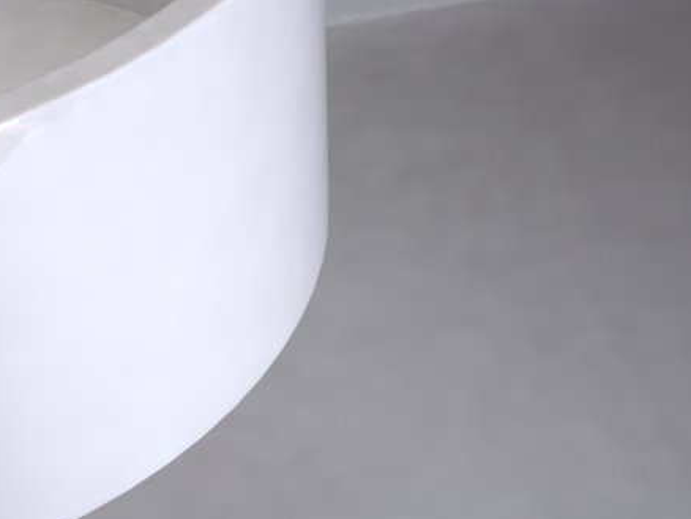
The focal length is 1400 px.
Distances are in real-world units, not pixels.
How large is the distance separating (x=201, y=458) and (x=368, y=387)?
202 millimetres

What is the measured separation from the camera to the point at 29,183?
39 centimetres

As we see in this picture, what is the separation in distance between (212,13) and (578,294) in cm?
125

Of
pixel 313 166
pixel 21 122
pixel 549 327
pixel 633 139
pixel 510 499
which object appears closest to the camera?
pixel 21 122

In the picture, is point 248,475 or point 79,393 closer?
point 79,393

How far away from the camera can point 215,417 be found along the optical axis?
51 cm

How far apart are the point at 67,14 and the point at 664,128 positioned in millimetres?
1287

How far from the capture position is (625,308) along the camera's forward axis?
1612 mm

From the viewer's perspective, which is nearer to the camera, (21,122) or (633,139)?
(21,122)

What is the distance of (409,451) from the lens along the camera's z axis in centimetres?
144

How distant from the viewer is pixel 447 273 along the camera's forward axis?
1660mm

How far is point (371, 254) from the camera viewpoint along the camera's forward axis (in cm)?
169

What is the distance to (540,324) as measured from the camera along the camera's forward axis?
62.7 inches

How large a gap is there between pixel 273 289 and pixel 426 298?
1.11 meters

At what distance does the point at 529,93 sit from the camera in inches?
76.8

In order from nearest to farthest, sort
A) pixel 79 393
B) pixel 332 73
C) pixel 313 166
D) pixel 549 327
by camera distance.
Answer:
pixel 79 393 < pixel 313 166 < pixel 549 327 < pixel 332 73

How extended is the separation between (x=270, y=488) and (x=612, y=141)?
73 centimetres

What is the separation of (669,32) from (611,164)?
0.34 meters

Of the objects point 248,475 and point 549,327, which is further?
point 549,327

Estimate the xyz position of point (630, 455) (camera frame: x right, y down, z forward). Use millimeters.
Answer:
(287, 198, 1440)

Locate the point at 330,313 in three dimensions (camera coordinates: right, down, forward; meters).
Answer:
(-0.02, 0.06, 1.61)

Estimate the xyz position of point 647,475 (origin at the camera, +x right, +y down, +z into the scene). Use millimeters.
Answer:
(300, 216, 1421)

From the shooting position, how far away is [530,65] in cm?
200
